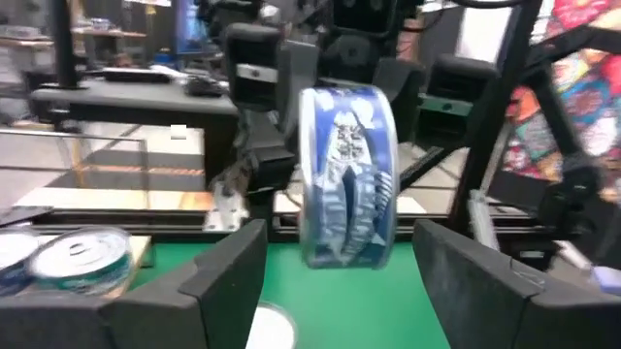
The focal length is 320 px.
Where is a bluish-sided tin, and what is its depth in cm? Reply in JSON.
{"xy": [347, 132], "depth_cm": 11.5}
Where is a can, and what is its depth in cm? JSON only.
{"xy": [81, 265], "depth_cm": 30.6}
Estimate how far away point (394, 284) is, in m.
0.446
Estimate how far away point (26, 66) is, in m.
3.293
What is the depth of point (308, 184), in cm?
11.6
